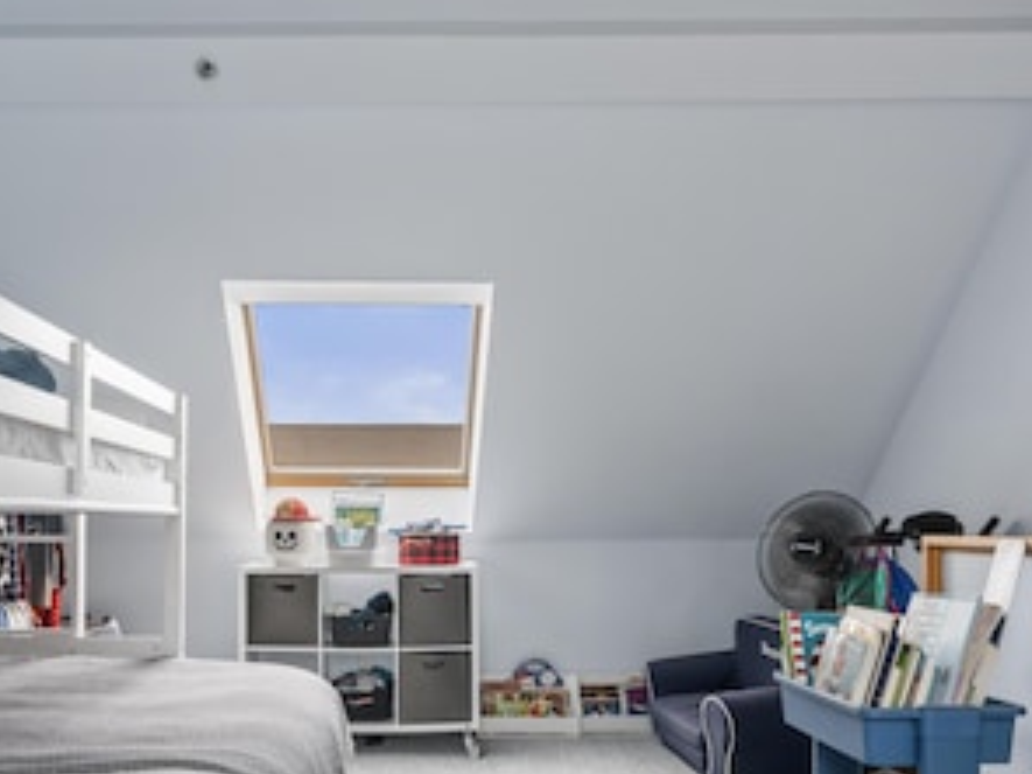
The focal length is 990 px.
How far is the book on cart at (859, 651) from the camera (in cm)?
191.4
